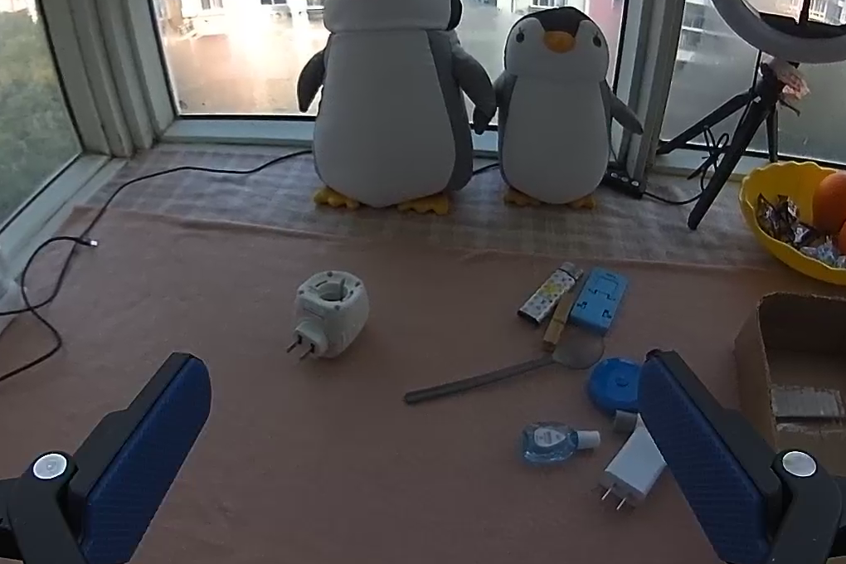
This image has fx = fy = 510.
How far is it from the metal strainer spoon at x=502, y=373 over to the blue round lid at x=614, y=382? Approx. 8.8 centimeters.
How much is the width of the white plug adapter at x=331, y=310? Approx. 5.9 centimeters.
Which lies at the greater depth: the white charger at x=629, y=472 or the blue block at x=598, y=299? The blue block.
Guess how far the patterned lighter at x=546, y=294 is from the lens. Approx. 44.1 centimeters.
